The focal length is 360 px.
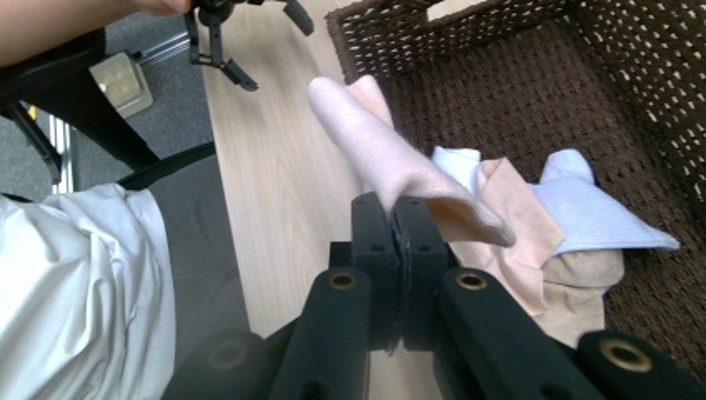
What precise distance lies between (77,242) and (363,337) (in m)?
0.46

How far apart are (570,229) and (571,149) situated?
86 millimetres

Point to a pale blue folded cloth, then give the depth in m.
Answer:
(585,210), 0.300 m

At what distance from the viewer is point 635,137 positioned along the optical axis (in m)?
0.34

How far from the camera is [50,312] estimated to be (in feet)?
1.14

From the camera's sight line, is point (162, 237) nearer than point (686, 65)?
No

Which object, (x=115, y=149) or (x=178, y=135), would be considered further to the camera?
(x=178, y=135)

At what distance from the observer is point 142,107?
4.435ft

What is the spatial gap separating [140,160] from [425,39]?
562mm

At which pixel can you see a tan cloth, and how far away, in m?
[573, 292], 0.290 m

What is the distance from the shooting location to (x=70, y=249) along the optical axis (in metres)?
0.39

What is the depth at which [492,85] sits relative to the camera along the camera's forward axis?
1.266ft

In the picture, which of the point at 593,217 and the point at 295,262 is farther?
the point at 295,262

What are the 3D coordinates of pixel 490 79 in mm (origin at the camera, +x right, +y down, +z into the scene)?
(149, -130, 389)

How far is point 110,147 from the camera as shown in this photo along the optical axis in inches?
24.08

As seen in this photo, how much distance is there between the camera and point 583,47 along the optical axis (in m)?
0.38

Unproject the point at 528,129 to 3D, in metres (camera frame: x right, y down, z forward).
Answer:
(0.178, -0.071, 0.364)

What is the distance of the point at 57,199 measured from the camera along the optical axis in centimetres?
47.1

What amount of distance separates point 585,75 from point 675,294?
0.22 meters
